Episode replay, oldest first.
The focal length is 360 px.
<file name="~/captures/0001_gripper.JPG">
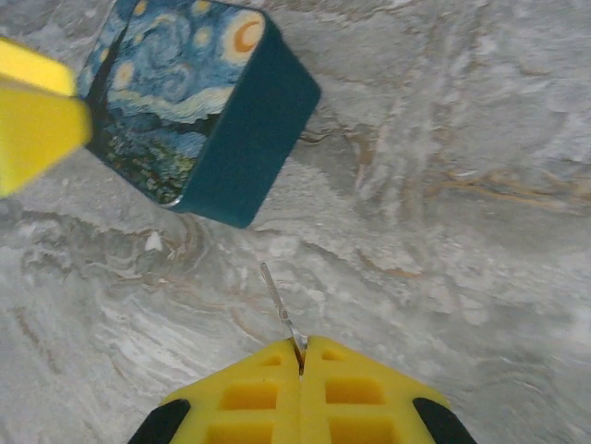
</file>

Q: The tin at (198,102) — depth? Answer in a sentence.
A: As far as I can tell, the tin at (198,102) is 21.3 centimetres from the camera.
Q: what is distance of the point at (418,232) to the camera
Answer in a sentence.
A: The camera sees the point at (418,232) at a depth of 21.1 centimetres.
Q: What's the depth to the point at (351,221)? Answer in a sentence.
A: The estimated depth of the point at (351,221) from the camera is 23.3 centimetres.
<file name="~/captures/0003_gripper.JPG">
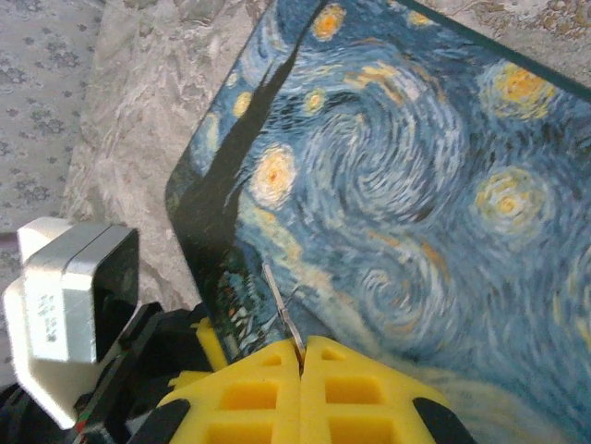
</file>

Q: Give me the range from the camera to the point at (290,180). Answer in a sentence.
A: Looking through the camera, the point at (290,180) is about 11.9 centimetres away.
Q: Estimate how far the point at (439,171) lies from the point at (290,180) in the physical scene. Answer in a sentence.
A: The distance of the point at (290,180) from the point at (439,171) is about 4.8 centimetres.
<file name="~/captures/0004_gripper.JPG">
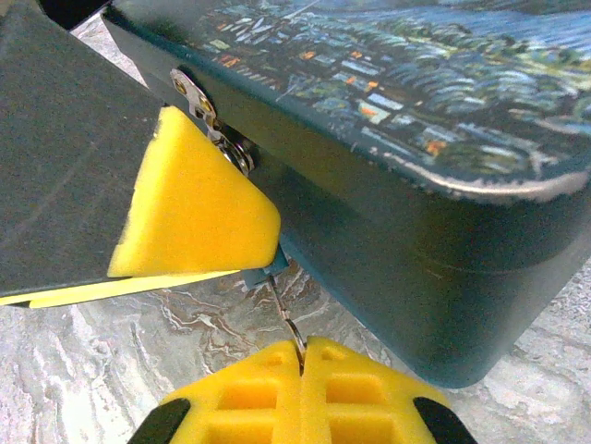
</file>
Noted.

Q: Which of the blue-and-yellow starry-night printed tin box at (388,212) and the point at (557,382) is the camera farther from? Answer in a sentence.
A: In this photo, of the blue-and-yellow starry-night printed tin box at (388,212) and the point at (557,382), the more distant one is the point at (557,382).
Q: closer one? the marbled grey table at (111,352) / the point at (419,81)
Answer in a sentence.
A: Of the marbled grey table at (111,352) and the point at (419,81), the camera is closer to the point at (419,81).
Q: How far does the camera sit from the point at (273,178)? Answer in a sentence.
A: In this image, the depth of the point at (273,178) is roughly 9.4 centimetres.
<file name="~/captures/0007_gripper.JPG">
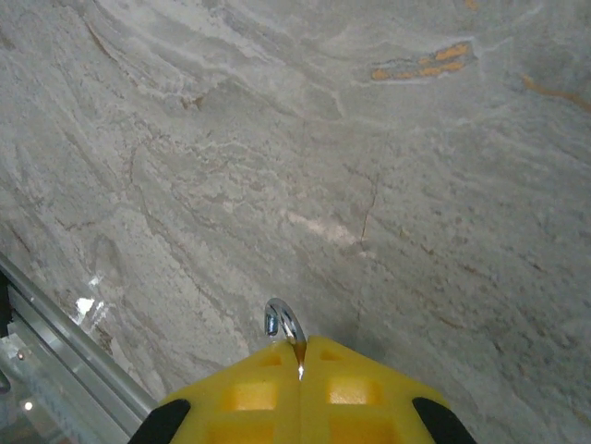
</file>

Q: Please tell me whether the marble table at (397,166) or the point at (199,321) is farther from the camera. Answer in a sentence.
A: Comparing the point at (199,321) and the marble table at (397,166), the more distant object is the point at (199,321).
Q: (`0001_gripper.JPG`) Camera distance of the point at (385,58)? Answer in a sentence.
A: The point at (385,58) lies at roughly 24.6 centimetres from the camera.
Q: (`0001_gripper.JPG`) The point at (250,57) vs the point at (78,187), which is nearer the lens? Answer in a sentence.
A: In the comparison between the point at (250,57) and the point at (78,187), the closer to the camera is the point at (250,57).
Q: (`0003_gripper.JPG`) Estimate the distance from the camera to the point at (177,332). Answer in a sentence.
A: The distance from the camera to the point at (177,332) comes out to 17.3 centimetres.
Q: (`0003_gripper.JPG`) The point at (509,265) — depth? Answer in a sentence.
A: The distance between the lens and the point at (509,265) is 7.8 centimetres.
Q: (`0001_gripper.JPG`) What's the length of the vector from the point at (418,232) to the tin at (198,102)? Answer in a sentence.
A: Going straight from the point at (418,232) to the tin at (198,102) covers 15.0 centimetres.
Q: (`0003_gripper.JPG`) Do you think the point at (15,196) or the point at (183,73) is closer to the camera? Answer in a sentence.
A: When the point at (15,196) and the point at (183,73) are compared by distance to the camera, the closer is the point at (183,73).
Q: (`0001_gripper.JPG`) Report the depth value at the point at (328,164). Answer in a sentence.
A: Along the camera's viewing axis, the point at (328,164) is 25.0 centimetres out.
